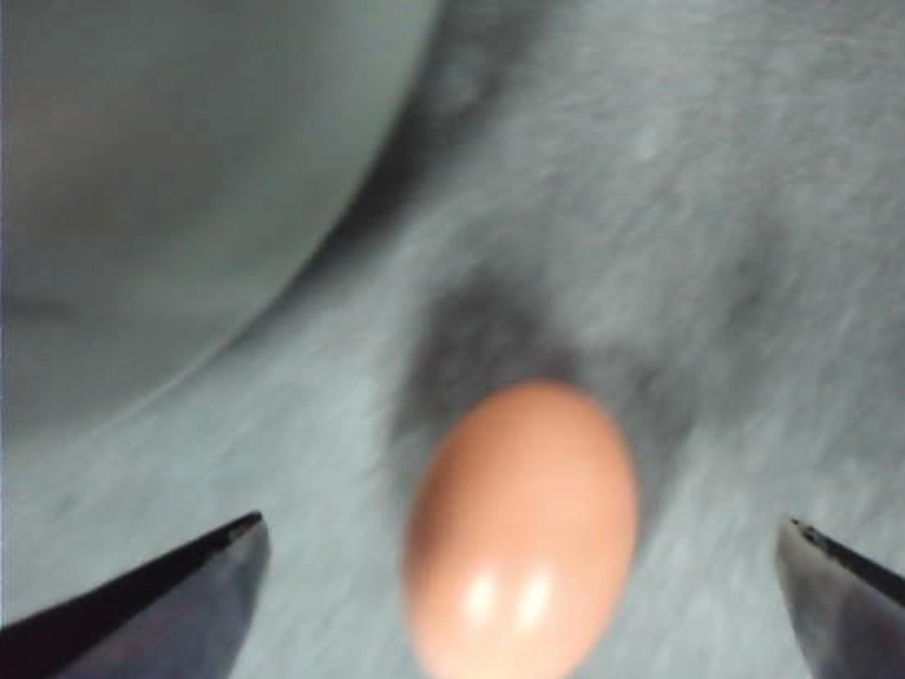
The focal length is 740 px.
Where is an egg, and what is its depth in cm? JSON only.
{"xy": [520, 542], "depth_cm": 12.6}
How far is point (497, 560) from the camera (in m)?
0.127
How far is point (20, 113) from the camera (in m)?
0.157
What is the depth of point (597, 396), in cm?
15.8
